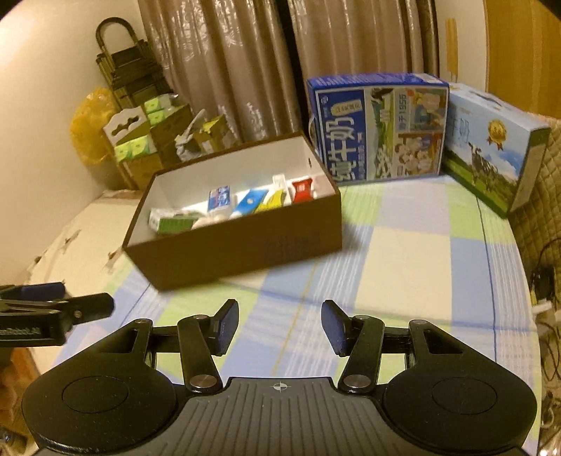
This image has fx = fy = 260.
Operator: In this picture, how far from the camera is point x=250, y=392 in centimetres?
Robot: 5.4
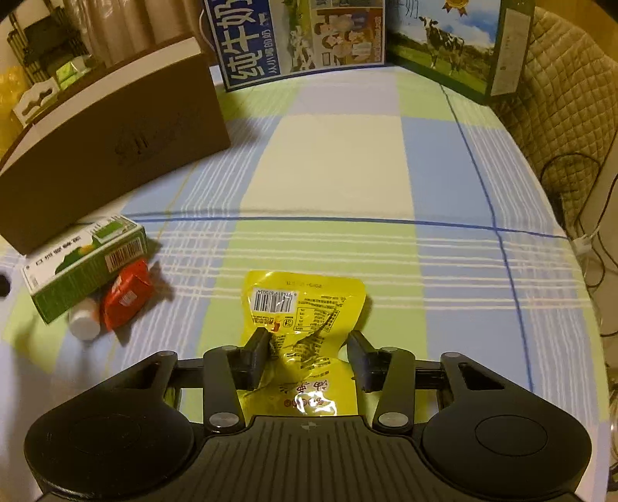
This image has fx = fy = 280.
Operator: In this picture, how far from the camera is point x=230, y=302 in centimetres?
Robot: 19.4
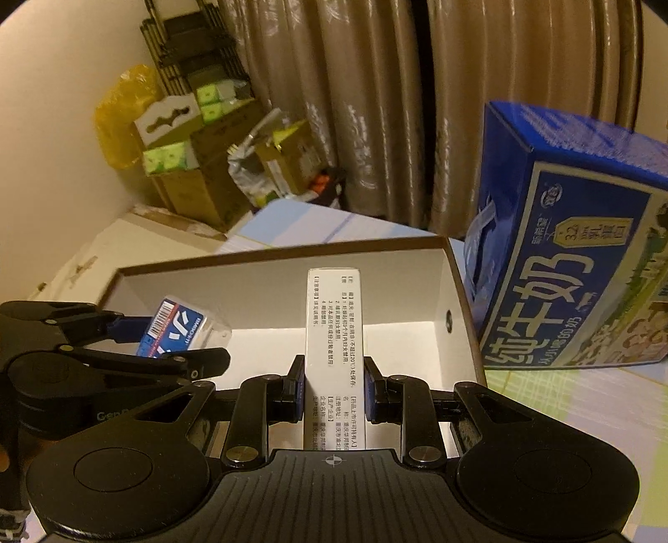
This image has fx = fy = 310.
Operator: In this picture, how far from the camera is point x=190, y=247 in centimetres?
Robot: 98.9
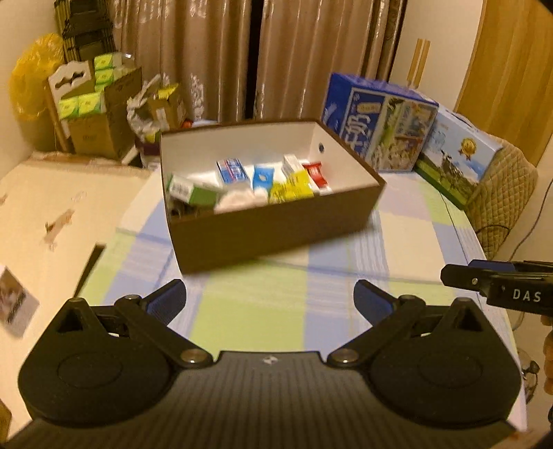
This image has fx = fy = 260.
Operator: In this picture, how far from the camera is point x=396, y=72 in centimetres?
Robot: 106.7
